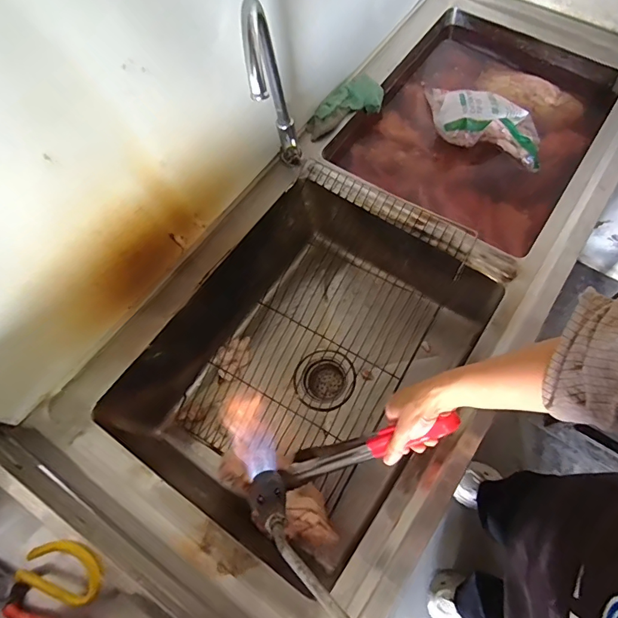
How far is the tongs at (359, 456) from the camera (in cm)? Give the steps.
Opposite edges: (281, 476), (458, 416)
Physical size ≈ 24.5 cm
Apparent size = √((458 − 281)² + (476 − 416)²) = 187 px
Focal length ≈ 440 px
Distance = focal length × physical size / apparent size = 440 × 24.5 / 187 = 57.6 cm
